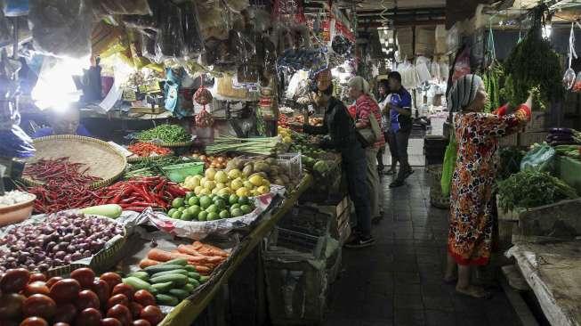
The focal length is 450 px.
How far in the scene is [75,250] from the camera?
223 centimetres

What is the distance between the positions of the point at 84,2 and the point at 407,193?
7.72 meters

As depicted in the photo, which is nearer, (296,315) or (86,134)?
(296,315)

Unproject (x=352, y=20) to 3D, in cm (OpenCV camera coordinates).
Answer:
(124, -285, 891)

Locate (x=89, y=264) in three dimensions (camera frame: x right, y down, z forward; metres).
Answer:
(-0.96, 0.48, 2.14)

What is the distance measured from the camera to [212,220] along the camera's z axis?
9.39 ft

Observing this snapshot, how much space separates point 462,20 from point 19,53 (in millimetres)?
7226

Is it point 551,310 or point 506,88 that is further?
point 506,88

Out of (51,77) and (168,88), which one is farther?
(168,88)

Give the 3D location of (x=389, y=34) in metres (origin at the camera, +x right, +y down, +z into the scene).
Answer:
(2.98, -3.88, 13.46)

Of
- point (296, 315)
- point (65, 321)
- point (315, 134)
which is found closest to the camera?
point (65, 321)

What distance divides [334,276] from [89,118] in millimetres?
5703

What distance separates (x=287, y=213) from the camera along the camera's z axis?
4.71m

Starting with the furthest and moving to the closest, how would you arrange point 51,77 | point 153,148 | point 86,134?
1. point 86,134
2. point 153,148
3. point 51,77

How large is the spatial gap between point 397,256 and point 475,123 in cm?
227

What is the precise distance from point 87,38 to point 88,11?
0.16 metres

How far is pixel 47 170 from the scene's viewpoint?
139 inches

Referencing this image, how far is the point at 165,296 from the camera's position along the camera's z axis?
2006mm

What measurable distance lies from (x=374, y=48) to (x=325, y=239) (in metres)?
12.5

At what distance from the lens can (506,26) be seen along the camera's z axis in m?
5.82

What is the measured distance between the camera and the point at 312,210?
4.81 meters

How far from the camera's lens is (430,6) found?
10.7 meters

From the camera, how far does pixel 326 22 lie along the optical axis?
6.76 meters
